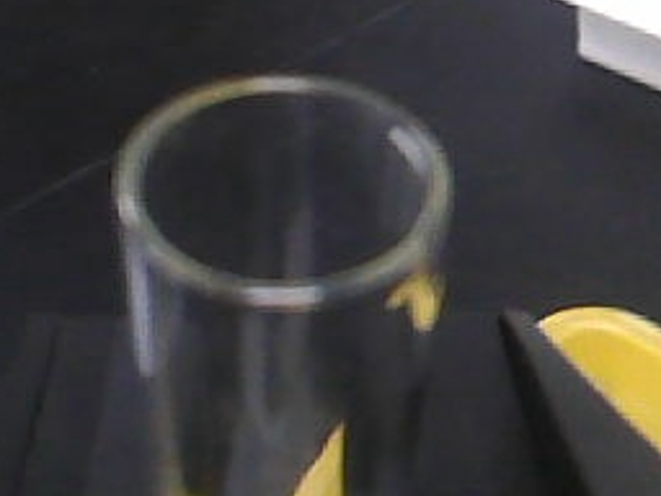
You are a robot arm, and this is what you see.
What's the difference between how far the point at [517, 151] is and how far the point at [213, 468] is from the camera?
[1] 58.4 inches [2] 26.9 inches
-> [2] 26.9 inches
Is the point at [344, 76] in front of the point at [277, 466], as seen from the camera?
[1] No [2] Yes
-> [1] No
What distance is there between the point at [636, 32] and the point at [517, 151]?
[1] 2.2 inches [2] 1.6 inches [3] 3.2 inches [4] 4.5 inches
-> [4] 4.5 inches
